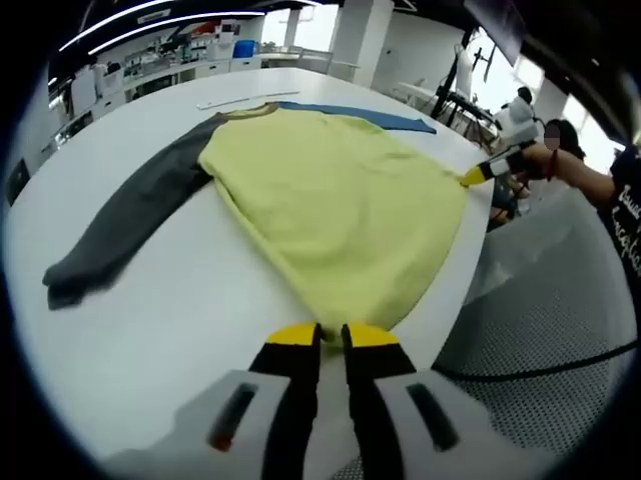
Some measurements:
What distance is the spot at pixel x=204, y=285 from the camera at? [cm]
Approximately 13.6 centimeters
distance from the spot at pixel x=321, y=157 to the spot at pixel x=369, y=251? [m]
Approximately 0.154 meters
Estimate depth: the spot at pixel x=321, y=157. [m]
Approximately 0.272 meters
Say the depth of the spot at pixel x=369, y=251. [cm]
Approximately 18.7 centimeters
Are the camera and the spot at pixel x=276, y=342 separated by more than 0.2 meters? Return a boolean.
False
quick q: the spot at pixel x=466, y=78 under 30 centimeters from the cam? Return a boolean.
False
